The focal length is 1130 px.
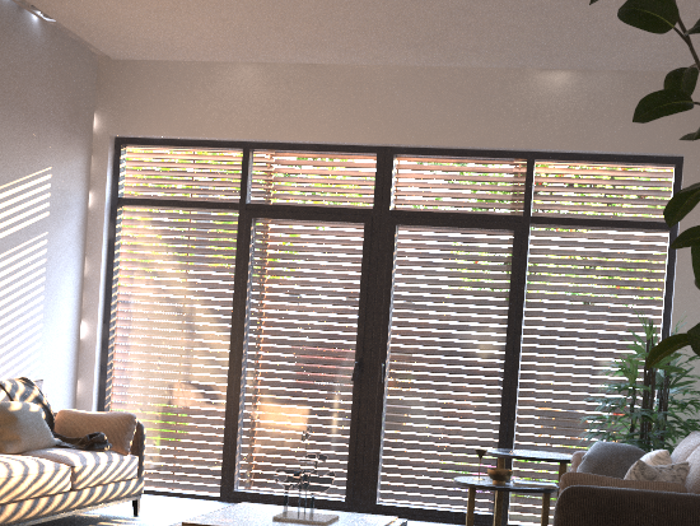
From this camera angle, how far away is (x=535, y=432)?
8612 millimetres

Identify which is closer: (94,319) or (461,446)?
(461,446)

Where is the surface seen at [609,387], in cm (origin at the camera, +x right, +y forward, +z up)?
(173, 745, -83)

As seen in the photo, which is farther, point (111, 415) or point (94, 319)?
point (94, 319)

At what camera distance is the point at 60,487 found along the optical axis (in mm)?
6687

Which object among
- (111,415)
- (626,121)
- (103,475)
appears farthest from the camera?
(626,121)

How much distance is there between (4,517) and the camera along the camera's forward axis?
605 cm

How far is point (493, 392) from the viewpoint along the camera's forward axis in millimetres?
8723

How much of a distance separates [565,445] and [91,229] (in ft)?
13.8

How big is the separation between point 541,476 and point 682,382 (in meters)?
1.47

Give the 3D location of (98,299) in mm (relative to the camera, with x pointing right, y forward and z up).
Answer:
(-2052, 9334, -310)

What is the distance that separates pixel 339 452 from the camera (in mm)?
8934

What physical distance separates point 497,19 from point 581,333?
8.39ft

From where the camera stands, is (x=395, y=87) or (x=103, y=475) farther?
(x=395, y=87)

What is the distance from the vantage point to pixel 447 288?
889cm

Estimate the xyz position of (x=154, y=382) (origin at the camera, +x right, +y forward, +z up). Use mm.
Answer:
(-1616, 9341, -991)

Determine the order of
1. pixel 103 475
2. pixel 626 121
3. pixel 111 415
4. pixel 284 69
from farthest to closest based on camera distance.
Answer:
pixel 284 69, pixel 626 121, pixel 111 415, pixel 103 475

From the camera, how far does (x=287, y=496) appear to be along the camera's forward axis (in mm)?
6078

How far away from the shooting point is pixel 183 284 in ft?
30.7

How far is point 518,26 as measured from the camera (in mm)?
7460

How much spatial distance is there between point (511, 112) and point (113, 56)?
3092 mm

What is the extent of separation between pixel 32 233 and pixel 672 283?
4793 millimetres

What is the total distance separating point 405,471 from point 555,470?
46.6 inches
